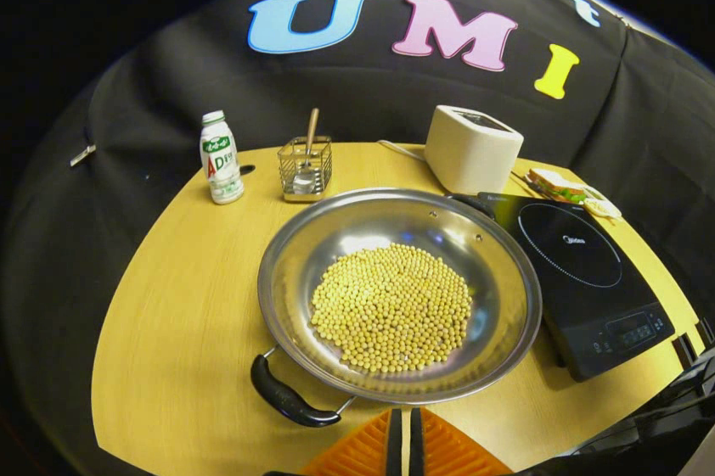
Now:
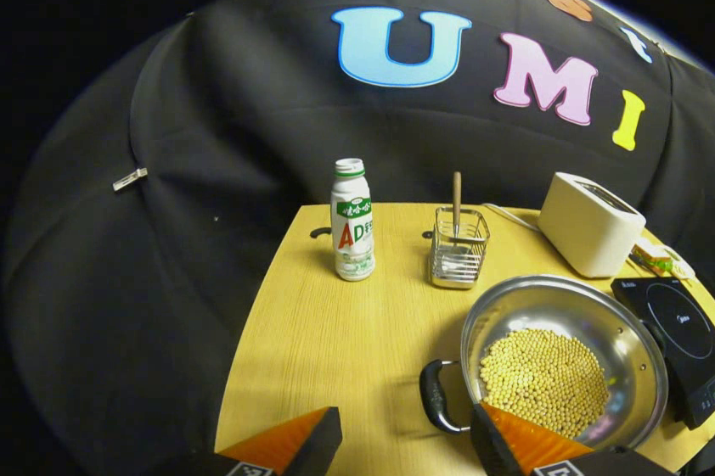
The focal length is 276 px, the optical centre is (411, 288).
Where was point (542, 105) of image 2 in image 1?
[445, 54]
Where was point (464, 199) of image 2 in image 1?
[363, 141]
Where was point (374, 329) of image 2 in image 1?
[222, 237]
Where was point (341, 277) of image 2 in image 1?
[215, 202]
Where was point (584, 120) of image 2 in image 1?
[497, 66]
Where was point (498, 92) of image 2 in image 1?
[396, 45]
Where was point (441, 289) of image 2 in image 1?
[291, 203]
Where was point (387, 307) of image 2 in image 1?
[239, 221]
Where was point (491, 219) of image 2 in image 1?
[376, 151]
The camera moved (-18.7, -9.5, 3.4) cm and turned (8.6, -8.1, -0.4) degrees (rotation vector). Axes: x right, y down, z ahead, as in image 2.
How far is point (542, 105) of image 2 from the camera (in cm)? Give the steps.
Same point in image 1: (445, 54)
Lens distortion: too large to triangulate
Depth by eye ≈ 52.5 cm
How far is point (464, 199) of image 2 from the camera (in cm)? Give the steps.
Same point in image 1: (363, 141)
Lens distortion: too large to triangulate
Depth by eye ≈ 75.1 cm
